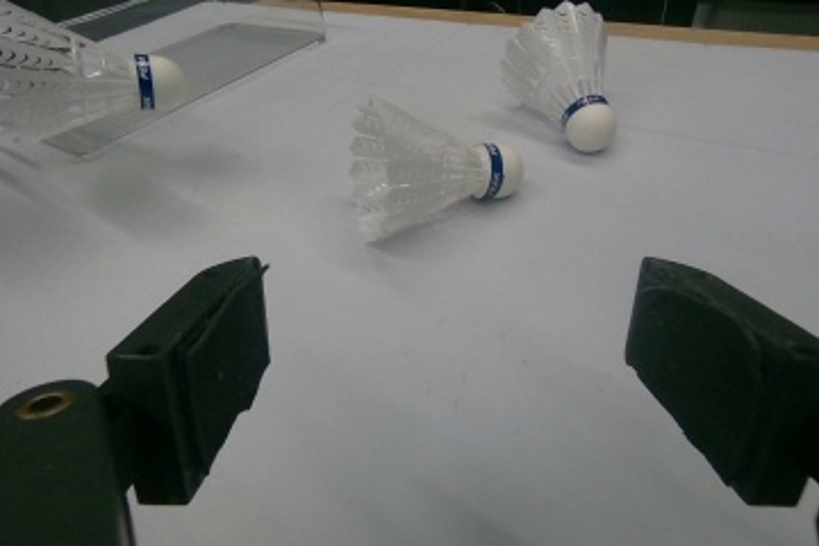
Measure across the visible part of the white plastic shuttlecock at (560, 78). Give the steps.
Actual span ≈ 5.4 cm
Opposite edges: (506, 85), (601, 74)
Span in the image = √((601 − 506)² + (85 − 74)²) = 96 px
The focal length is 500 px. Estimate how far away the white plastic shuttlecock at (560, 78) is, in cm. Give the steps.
Distance = focal length × actual span ÷ span in the image = 500 × 5.4 ÷ 96 = 28.1 cm
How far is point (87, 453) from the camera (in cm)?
5.3
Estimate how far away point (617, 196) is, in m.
0.236
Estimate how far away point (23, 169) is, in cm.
32.1
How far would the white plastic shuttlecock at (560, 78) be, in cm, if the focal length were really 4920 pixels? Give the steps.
Distance = focal length × actual span ÷ span in the image = 4920 × 5.4 ÷ 96 = 276.8 cm
